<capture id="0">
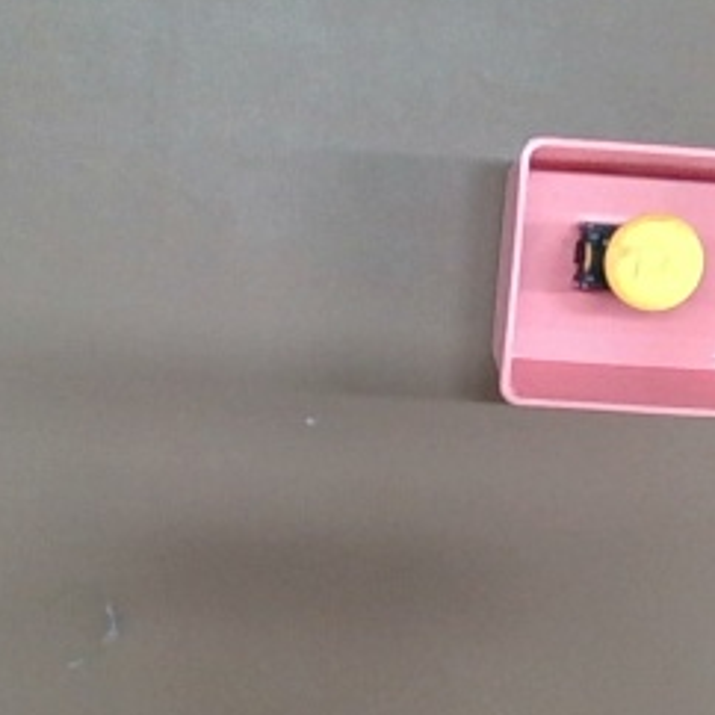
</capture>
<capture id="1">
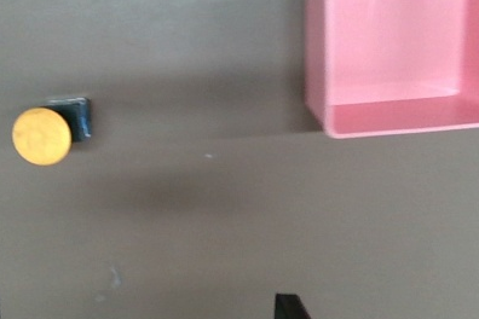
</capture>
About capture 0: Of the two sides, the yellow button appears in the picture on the right.
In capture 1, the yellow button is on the left.
